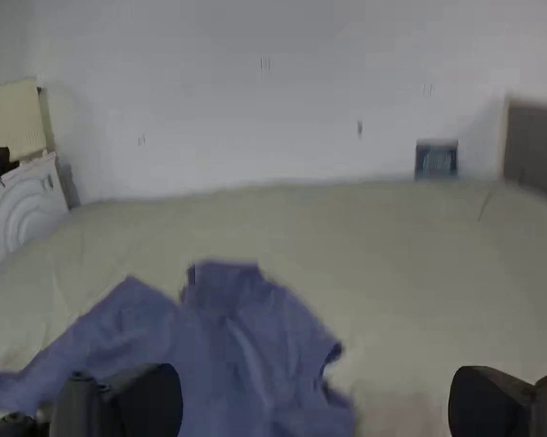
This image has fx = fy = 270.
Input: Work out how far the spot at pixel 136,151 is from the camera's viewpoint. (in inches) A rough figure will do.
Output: 48 inches from the camera.
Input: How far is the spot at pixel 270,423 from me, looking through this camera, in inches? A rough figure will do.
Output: It's 9 inches away.
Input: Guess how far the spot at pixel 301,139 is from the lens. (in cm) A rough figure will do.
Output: About 104 centimetres from the camera.
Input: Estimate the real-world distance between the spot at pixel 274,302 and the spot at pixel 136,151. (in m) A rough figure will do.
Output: roughly 1.16 metres
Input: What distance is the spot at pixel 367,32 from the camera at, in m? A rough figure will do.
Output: The spot at pixel 367,32 sits about 0.82 metres away.
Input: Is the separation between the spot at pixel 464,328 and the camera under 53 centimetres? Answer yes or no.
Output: yes
